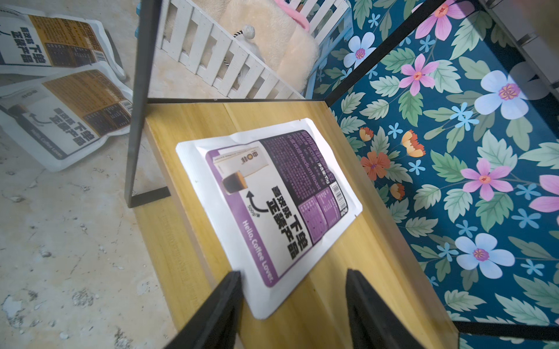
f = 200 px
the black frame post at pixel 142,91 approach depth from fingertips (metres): 0.035
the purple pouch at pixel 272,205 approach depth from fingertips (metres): 0.029
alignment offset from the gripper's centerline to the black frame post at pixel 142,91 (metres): left 0.070, up 0.078
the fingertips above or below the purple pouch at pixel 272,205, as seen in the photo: below
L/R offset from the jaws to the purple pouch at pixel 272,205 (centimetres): left 1.0
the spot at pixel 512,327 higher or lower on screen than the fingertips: lower
